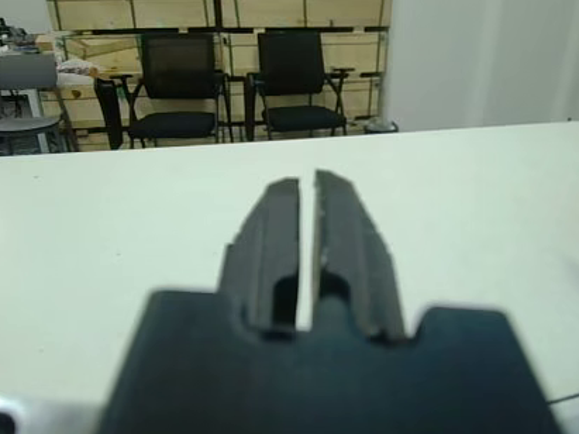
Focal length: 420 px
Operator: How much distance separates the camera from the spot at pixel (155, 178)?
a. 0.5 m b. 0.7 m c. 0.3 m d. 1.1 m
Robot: a. 0.5 m
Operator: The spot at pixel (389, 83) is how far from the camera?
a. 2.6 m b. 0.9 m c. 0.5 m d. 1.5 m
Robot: a. 2.6 m
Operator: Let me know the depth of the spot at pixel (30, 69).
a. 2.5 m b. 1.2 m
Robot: a. 2.5 m
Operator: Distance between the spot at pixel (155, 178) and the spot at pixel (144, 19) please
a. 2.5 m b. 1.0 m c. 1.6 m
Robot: a. 2.5 m
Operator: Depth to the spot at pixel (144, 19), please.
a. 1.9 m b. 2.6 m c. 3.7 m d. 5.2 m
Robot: b. 2.6 m
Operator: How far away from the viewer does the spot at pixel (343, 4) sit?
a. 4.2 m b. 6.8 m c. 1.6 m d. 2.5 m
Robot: d. 2.5 m
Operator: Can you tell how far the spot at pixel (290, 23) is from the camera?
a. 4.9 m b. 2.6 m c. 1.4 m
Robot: b. 2.6 m
